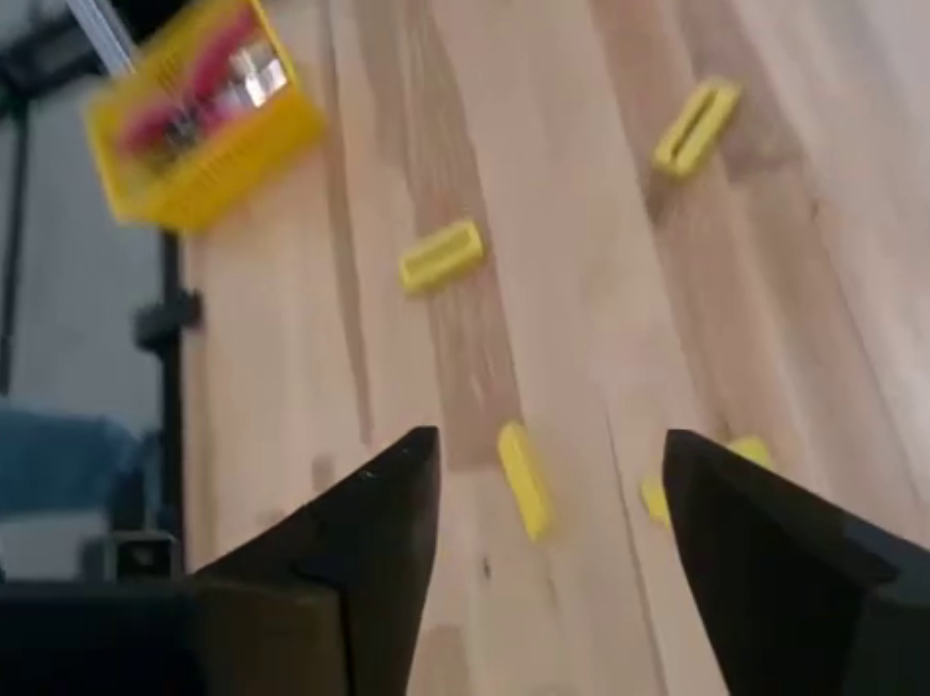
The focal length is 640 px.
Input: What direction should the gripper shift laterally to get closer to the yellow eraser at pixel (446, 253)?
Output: left
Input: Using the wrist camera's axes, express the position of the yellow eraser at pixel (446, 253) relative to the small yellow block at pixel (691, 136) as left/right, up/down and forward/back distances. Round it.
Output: left: 5in, down: 2in, forward: 1in
